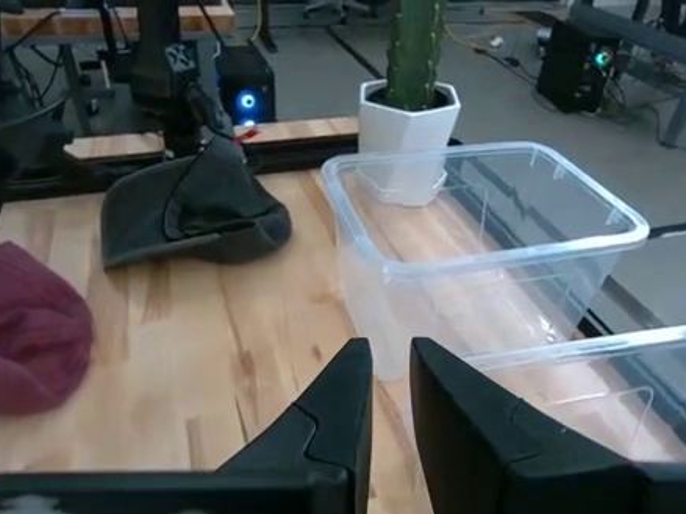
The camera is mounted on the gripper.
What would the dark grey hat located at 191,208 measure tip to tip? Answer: ~8.2 inches
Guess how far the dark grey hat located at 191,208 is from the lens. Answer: ~25.0 inches
